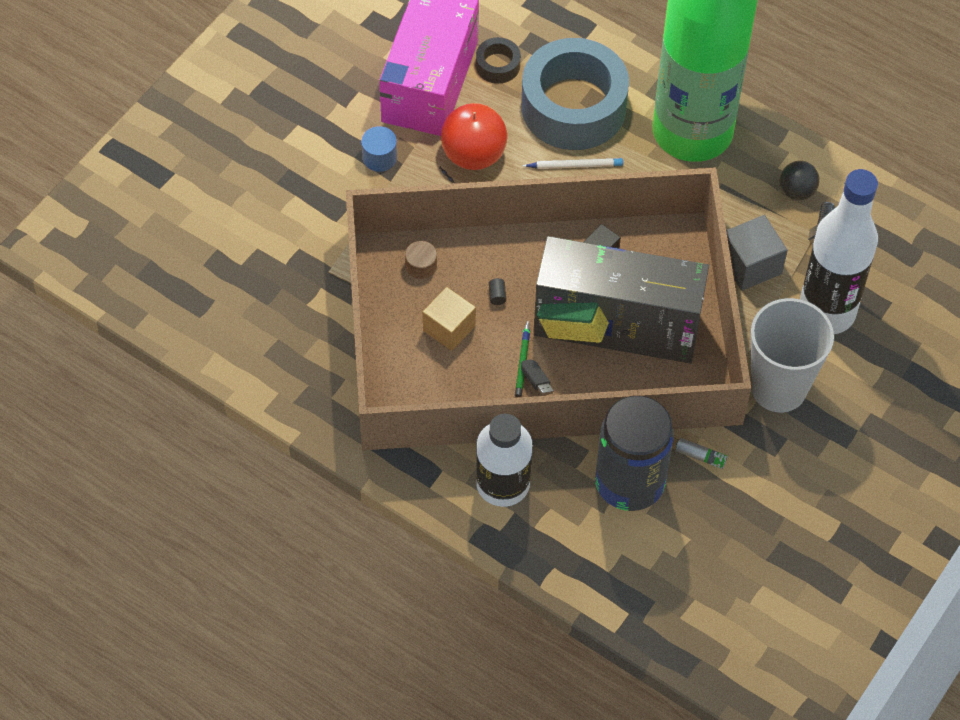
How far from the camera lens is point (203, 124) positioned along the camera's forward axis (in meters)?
2.456

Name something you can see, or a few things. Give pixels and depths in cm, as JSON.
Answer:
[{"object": "plug", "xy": [536, 377], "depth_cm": 227.0}]

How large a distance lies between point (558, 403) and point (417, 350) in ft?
0.598

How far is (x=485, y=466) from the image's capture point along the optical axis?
217.3cm

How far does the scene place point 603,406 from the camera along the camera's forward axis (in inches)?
87.38

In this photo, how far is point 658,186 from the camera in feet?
7.711

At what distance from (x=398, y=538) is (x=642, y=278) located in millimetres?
903

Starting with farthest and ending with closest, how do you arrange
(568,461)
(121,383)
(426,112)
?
1. (121,383)
2. (426,112)
3. (568,461)

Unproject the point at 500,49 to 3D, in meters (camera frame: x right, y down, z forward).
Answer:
(0.022, -0.340, 2.500)

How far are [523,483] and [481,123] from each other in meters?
0.407

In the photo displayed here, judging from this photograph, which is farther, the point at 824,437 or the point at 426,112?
the point at 426,112

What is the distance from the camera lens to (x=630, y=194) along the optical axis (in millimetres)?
2359

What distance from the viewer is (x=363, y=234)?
238.2 centimetres

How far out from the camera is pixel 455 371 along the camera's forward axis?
7.547 feet

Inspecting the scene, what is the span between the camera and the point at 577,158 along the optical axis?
7.992 feet

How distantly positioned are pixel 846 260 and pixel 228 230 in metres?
0.644

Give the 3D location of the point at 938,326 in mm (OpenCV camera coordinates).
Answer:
(470, -34, 2338)

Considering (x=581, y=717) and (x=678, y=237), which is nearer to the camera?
(x=678, y=237)
